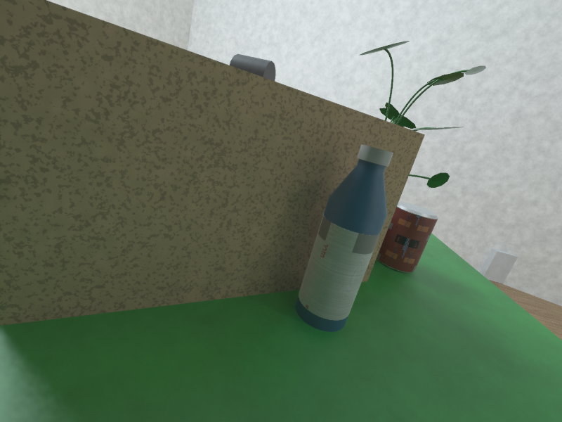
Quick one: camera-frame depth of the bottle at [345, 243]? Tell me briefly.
The depth is 26 cm.
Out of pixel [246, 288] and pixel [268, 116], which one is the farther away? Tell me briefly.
Pixel [246, 288] is further away.
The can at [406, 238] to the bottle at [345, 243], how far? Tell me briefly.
They're about 25 cm apart.
